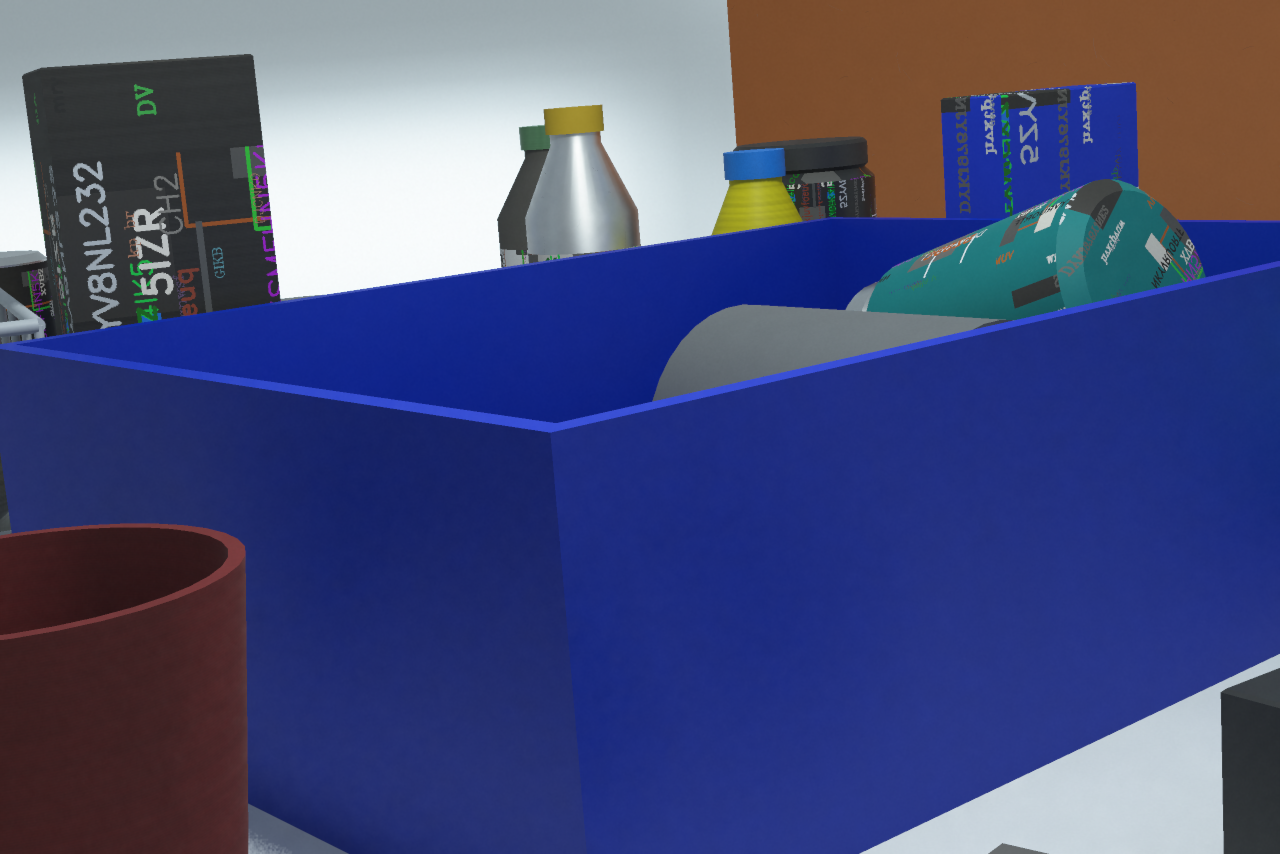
Prompt: Which one's nearer, the spot at x=1164, y=678 or the spot at x=66, y=320?
Response: The spot at x=1164, y=678 is the nearer one.

Prompt: distance from camera to the spot at x=417, y=343? No need to be exact.
Response: It's 70 centimeters away.

Prompt: please estimate depth for the spot at x=294, y=489
No need to be exact.
Response: I'd estimate 46 centimeters.

Prompt: How far does the spot at x=372, y=502 lie from the point of view of this shot? No need to be exact.
Response: 43 centimeters or so.

